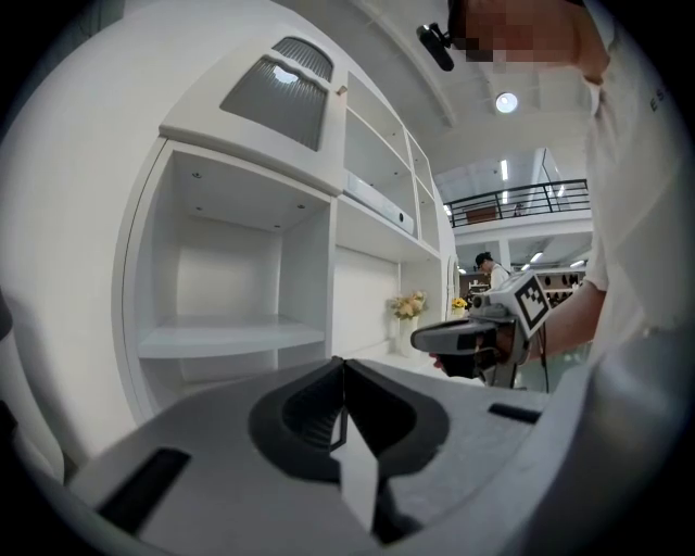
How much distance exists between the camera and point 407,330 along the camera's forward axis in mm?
743

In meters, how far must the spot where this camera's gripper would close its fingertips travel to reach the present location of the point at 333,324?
0.491

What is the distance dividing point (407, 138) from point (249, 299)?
0.931 meters

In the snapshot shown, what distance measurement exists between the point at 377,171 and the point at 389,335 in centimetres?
78.8

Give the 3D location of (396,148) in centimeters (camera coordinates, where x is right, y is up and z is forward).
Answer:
(23.6, 61.1, 63.7)

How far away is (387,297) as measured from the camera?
0.831 meters

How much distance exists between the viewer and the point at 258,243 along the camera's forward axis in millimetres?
413

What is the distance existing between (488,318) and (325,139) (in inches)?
15.74

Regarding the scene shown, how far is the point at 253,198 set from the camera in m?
0.255

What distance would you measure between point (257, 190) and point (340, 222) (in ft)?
0.696

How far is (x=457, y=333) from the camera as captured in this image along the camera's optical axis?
0.161 meters

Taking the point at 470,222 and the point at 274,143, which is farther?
the point at 470,222

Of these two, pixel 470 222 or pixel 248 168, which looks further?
pixel 470 222

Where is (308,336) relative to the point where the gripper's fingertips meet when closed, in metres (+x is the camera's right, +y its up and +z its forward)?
(-0.066, -0.037, 0.132)

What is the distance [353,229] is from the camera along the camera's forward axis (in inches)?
17.74

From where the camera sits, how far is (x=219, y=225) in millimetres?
341

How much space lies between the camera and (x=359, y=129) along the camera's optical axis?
0.405 meters

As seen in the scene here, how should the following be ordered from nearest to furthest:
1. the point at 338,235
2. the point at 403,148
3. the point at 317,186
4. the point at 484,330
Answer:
1. the point at 484,330
2. the point at 317,186
3. the point at 338,235
4. the point at 403,148

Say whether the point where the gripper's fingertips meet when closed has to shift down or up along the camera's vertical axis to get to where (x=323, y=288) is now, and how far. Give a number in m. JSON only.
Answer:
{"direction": "up", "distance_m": 0.035}

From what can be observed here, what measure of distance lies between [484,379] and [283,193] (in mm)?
411

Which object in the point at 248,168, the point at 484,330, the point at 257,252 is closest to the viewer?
the point at 484,330

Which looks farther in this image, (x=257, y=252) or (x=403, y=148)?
(x=403, y=148)

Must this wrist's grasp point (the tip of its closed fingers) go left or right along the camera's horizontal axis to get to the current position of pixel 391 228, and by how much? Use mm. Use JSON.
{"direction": "right", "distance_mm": 114}

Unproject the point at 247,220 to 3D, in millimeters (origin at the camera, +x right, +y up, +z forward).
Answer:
(-239, 137, 348)

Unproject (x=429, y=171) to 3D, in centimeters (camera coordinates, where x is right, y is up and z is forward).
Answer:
(47.8, 61.7, 79.1)

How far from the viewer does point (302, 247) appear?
1.129 feet

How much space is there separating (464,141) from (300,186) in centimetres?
588.7
